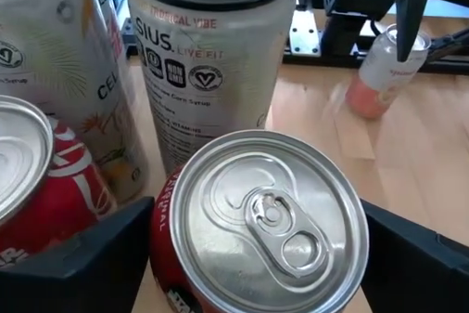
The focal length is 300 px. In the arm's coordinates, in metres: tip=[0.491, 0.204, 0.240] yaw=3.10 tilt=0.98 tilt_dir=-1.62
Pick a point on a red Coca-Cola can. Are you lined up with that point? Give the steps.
Red Coca-Cola can: pixel (12, 191)
Spot straight below the gripper: (241, 208)
Gap right in the image ≈ -0.067 m
Gap up in the image ≈ -0.009 m, ignoring height (the point only appears above the landing spot because of the viewpoint)
Image right, in the arm's axes = (cos(yaw), sin(yaw)) = (cos(3.10), sin(3.10)) = (-0.999, 0.042)
Image up, in the arm's axes = (-sin(yaw), cos(yaw)) = (-0.042, -0.999)
Move = gap right × image right + gap up × image up = -0.067 × (-0.999, 0.042) + (-0.009) × (-0.042, -0.999) = (0.067, 0.006) m
Target = tip + move = (0.491, 0.204) + (0.067, 0.006) = (0.558, 0.210) m
Distance to move = √(0.067² + 0.006²) = 0.067 m
Lined up (within 0.02 m)? 0.067 ≥ 0.02, so no
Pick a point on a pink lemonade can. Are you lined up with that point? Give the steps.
Pink lemonade can: pixel (385, 74)
Spot straight below the gripper: (241, 208)
Gap right in the image ≈ 0.214 m
Gap up in the image ≈ 0.268 m
Image right, in the arm's axes = (cos(yaw), sin(yaw)) = (cos(3.10), sin(3.10)) = (-0.999, 0.042)
Image up, in the arm's axes = (-sin(yaw), cos(yaw)) = (-0.042, -0.999)
Move = gap right × image right + gap up × image up = 0.214 × (-0.999, 0.042) + 0.268 × (-0.042, -0.999) = (-0.225, -0.259) m
Target = tip + move = (0.491, 0.204) + (-0.225, -0.259) = (0.266, -0.055) m
Distance to move = √((-0.225)² + (-0.259)²) = 0.343 m
Lined up (within 0.02 m)? 0.343 ≥ 0.02, so no
